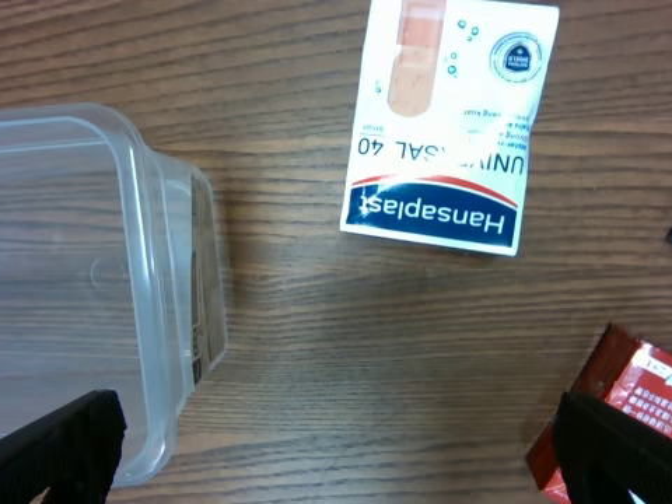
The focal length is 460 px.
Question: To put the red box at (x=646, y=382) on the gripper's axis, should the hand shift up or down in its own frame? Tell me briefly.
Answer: Go down.

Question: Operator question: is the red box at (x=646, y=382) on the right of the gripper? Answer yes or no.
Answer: yes

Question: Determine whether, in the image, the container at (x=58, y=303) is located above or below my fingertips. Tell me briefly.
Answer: In the image, the container at (x=58, y=303) is above the fingertips.

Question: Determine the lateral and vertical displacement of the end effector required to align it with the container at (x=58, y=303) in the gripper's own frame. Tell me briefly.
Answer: Move 161 mm to the left and 67 mm down.

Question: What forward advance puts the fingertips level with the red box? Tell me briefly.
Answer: 89 mm.

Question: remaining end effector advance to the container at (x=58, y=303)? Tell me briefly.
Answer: About 155 mm, forward only.

